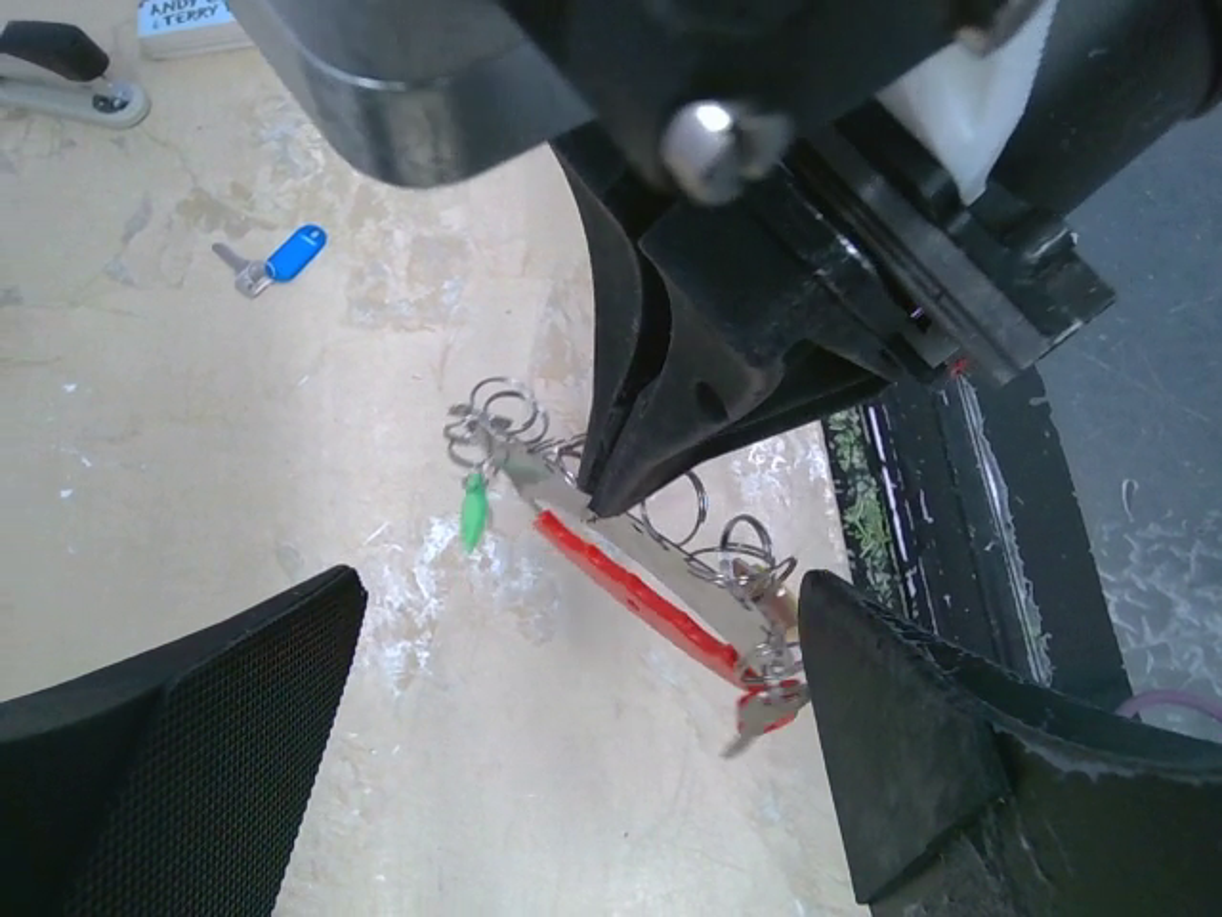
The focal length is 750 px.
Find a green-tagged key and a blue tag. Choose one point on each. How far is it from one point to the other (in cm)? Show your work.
Green-tagged key: at (472, 526), depth: about 44.4 cm
Blue tag: at (291, 258), depth: about 49.9 cm
Gap in the image plane: about 22.1 cm
Depth gap = 49.9 - 44.4 = 5.5 cm
Total distance = sqrt(gap in the image plane^2 + depth gap^2) = sqrt(22.1^2 + 5.5^2) = 22.8 cm
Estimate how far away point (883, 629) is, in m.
0.11
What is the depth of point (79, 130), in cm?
53.7
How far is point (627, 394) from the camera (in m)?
0.15
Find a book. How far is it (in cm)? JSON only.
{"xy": [184, 29], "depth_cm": 53.7}
